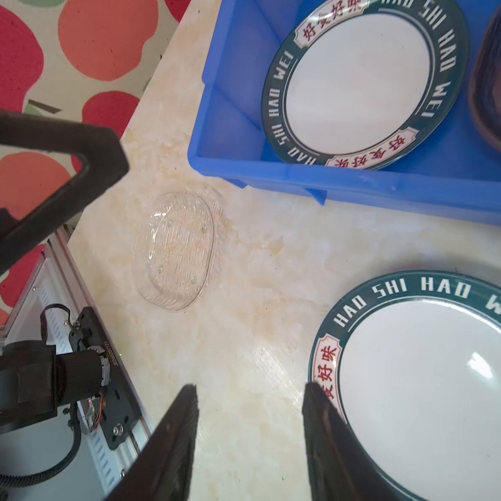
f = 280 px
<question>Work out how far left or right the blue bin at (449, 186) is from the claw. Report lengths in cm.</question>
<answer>right 10.6 cm</answer>
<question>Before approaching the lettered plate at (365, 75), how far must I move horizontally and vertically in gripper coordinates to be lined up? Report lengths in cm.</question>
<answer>right 11.4 cm, then up 9.7 cm</answer>
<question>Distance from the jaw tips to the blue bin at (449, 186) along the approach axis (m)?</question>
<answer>0.078 m</answer>
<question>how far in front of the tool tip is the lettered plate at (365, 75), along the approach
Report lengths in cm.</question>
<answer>24.0 cm</answer>
